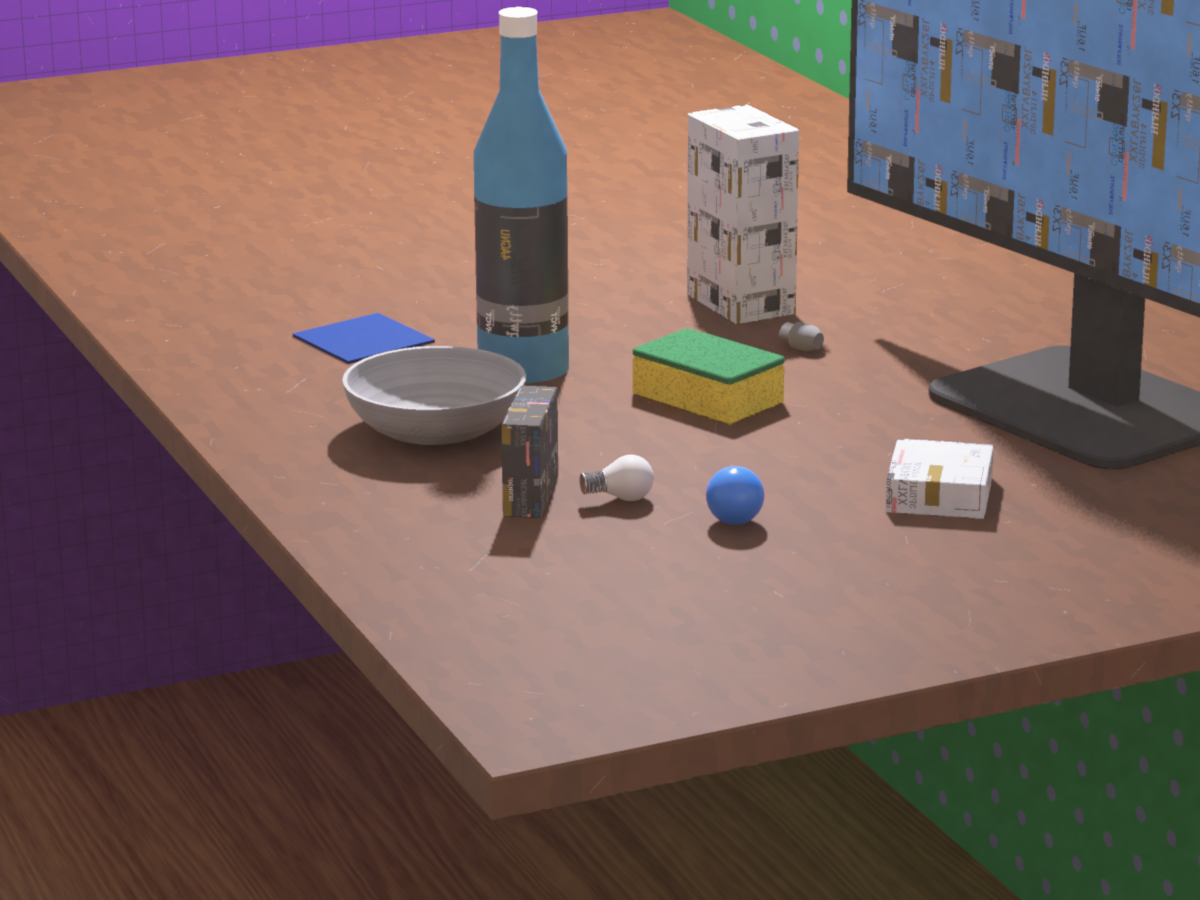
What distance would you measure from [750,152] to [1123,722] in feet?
2.475

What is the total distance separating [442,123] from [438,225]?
0.352m

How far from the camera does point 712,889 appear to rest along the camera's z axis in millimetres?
3418

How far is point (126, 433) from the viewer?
147.88 inches

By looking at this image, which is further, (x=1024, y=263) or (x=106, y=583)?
(x=106, y=583)

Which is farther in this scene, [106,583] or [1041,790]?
[106,583]

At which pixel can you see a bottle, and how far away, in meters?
[522,215], 2.615 meters

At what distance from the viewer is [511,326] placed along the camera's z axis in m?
2.651

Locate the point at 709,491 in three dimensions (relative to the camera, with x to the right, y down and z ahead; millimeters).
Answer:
(80, 30, 2374)

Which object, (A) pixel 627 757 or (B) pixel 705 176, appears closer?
(A) pixel 627 757

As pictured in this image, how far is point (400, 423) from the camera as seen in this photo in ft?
8.194

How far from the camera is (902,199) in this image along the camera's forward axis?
8.928 feet

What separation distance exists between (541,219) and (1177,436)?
534mm

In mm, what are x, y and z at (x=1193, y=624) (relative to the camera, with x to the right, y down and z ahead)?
(405, 119, 2220)

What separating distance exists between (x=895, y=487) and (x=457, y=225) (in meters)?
0.792

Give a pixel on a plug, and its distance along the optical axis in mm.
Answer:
(802, 336), 2723 mm

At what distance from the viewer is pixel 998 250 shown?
2987mm

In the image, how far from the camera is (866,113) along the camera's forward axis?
2.733 metres

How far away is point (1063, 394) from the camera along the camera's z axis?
8.557 feet
